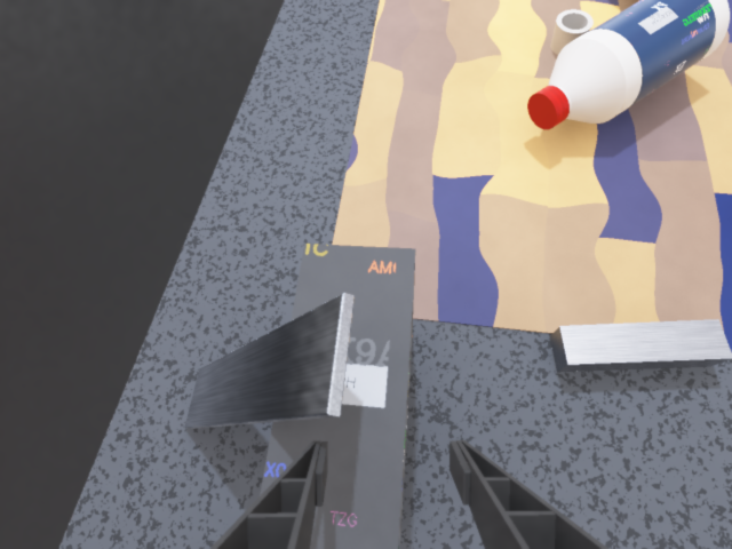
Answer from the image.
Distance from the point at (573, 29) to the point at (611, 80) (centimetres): 12.3
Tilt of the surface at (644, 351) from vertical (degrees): 90
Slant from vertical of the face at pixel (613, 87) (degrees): 28
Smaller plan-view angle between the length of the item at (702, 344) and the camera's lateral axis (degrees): 1
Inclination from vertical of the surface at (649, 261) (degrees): 90
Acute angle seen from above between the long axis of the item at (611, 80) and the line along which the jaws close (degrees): 34
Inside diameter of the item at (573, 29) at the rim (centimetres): 2.3
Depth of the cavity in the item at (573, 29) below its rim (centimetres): 2.1
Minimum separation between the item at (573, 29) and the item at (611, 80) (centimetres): 1.7
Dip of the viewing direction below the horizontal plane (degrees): 65
